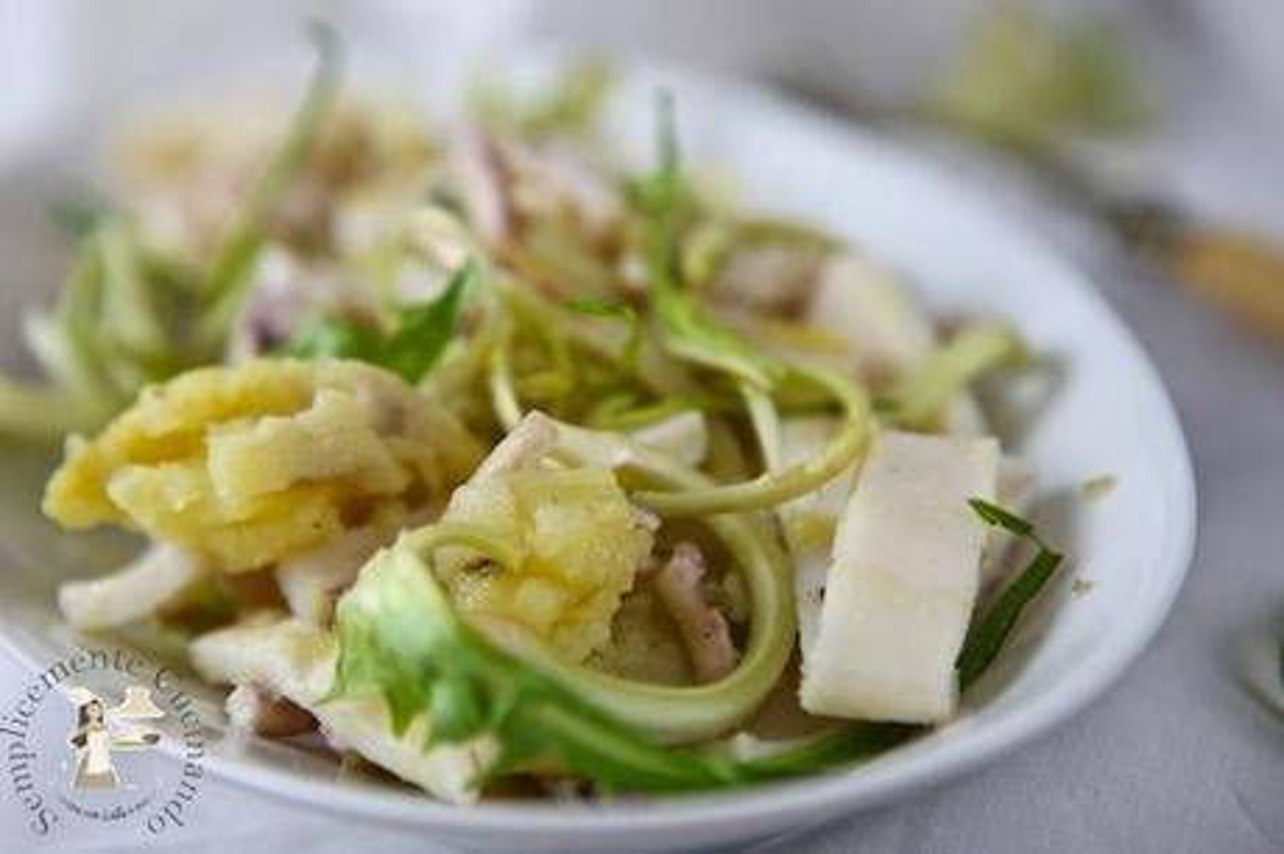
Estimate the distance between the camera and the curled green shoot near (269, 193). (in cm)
43.1 centimetres
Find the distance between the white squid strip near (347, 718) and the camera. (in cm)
30.3 centimetres
